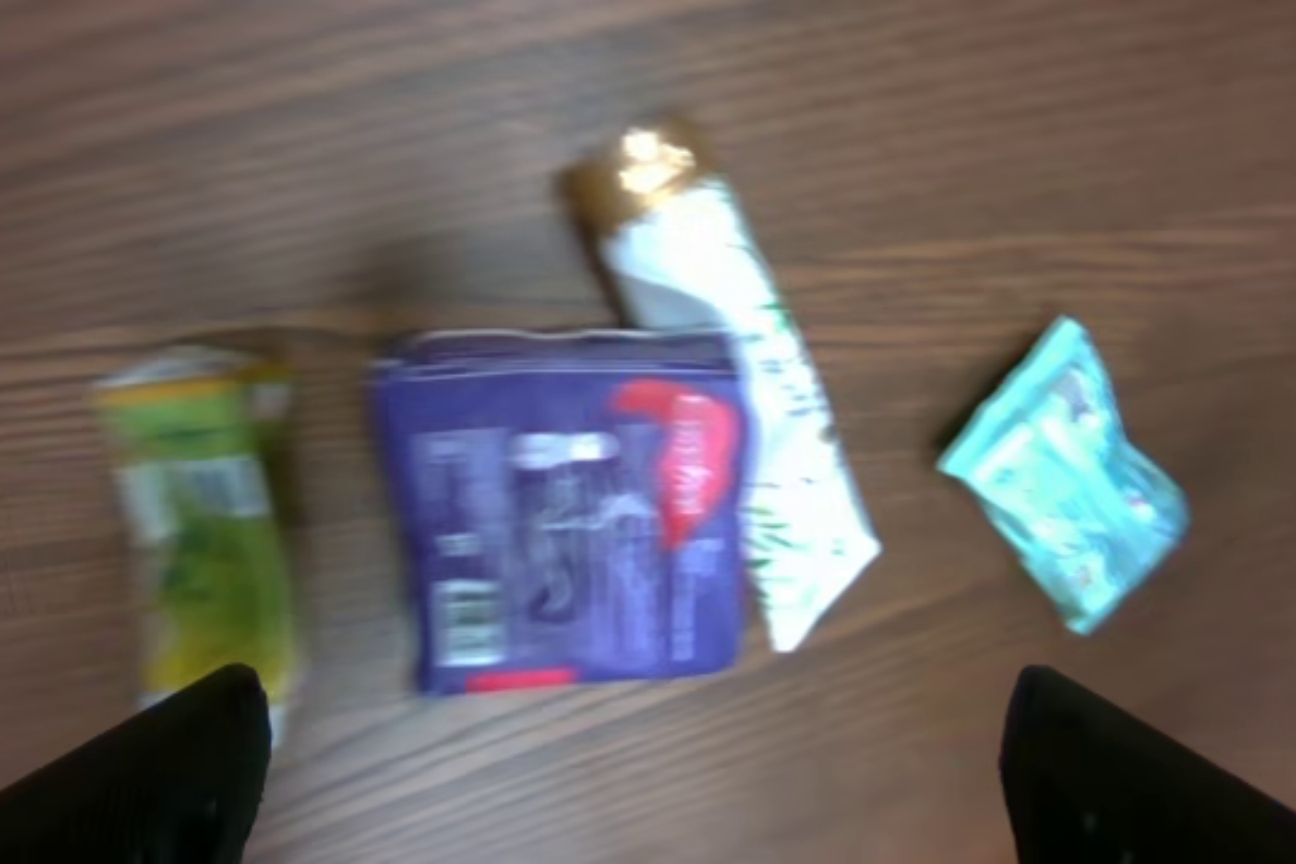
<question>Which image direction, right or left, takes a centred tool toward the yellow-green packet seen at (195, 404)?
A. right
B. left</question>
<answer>B. left</answer>
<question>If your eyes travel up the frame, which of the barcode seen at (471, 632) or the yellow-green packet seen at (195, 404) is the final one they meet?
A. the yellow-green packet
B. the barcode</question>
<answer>A. the yellow-green packet</answer>
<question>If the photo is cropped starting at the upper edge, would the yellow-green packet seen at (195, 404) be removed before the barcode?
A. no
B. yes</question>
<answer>B. yes</answer>
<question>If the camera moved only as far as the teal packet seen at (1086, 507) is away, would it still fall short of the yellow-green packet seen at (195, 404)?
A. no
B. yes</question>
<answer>A. no</answer>
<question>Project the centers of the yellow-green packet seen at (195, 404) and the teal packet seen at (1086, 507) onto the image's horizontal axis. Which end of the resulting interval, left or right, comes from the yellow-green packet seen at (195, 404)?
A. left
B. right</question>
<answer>A. left</answer>
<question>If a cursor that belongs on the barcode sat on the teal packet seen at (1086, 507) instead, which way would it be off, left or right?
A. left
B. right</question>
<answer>B. right</answer>
